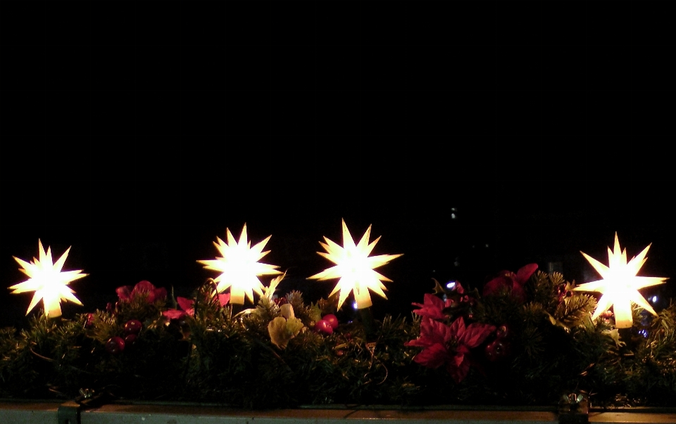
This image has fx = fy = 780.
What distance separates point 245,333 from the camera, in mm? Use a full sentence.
Relative to the camera, point 245,333 sits at a depth of 1098 mm.

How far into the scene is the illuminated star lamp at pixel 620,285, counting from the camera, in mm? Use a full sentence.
In camera coordinates, the illuminated star lamp at pixel 620,285 has a depth of 1075 mm.

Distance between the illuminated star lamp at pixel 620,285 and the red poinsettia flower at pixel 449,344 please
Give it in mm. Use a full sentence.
The direct distance between the illuminated star lamp at pixel 620,285 and the red poinsettia flower at pixel 449,344 works out to 251 mm.

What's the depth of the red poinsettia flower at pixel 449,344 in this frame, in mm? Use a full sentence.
In camera coordinates, the red poinsettia flower at pixel 449,344 has a depth of 1057 mm.

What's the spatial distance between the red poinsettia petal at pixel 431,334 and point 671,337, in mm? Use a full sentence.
The Euclidean distance from the red poinsettia petal at pixel 431,334 to point 671,337 measures 326 mm.

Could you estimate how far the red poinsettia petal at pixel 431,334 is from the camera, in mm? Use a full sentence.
The camera's distance to the red poinsettia petal at pixel 431,334 comes out to 1061 mm.

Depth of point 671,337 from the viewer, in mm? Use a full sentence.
From the viewpoint of this photo, point 671,337 is 1059 mm away.

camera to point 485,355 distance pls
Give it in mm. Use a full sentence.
In this image, the depth of point 485,355 is roughly 1050 mm.

